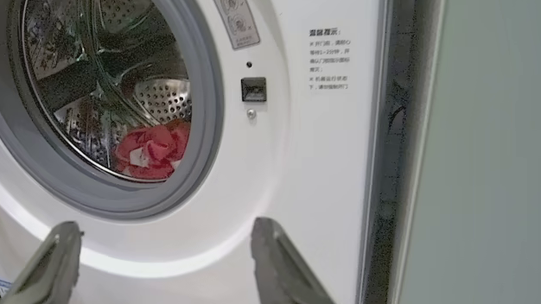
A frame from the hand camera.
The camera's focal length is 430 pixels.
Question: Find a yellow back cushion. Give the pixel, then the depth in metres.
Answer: not in the image

